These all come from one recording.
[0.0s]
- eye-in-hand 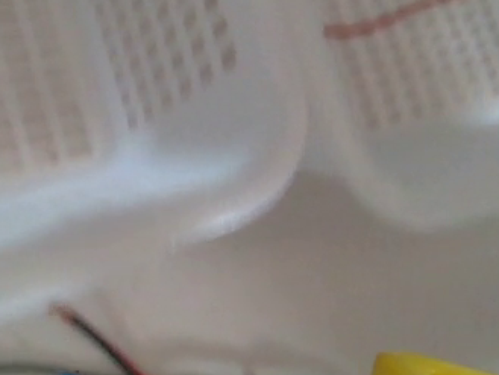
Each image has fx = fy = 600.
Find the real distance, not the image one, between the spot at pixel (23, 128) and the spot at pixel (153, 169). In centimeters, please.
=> 6.2cm
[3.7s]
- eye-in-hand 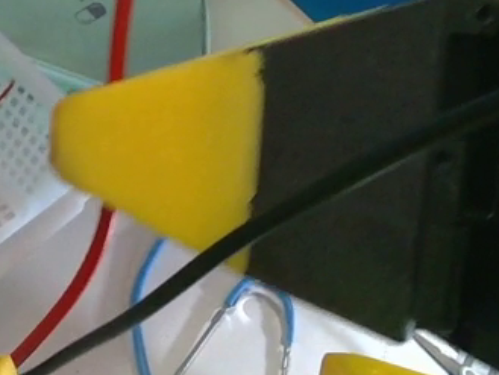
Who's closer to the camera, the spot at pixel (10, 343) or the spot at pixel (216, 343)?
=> the spot at pixel (10, 343)
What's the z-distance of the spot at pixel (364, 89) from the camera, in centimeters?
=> 9.7cm
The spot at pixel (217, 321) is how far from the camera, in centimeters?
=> 54.5cm
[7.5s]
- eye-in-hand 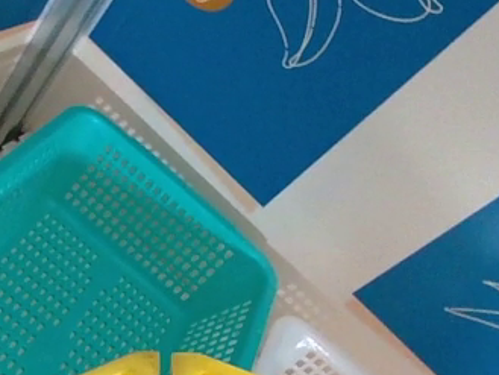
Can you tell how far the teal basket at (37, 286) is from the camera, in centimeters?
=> 52.2cm
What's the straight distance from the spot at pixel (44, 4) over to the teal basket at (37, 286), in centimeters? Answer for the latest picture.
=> 26.5cm
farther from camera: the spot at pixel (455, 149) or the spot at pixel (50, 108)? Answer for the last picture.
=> the spot at pixel (50, 108)
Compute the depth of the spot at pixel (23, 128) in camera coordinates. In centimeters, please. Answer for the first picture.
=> 25.0cm
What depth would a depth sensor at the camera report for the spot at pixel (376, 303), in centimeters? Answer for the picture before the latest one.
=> 10.5cm
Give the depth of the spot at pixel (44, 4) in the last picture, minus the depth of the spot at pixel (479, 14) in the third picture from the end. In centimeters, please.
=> 15.9cm
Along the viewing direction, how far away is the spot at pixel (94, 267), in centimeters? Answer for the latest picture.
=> 57.9cm
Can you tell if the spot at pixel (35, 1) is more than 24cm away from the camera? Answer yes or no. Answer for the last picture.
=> yes
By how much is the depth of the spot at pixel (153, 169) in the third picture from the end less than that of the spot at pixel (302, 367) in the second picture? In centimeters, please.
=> 32.4cm
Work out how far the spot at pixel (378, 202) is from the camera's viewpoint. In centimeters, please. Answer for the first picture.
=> 20.2cm
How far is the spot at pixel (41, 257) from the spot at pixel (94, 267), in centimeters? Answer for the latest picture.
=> 5.7cm
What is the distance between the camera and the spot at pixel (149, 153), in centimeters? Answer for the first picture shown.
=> 25.1cm
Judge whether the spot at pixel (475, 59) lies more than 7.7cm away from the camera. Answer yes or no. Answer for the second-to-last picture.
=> yes
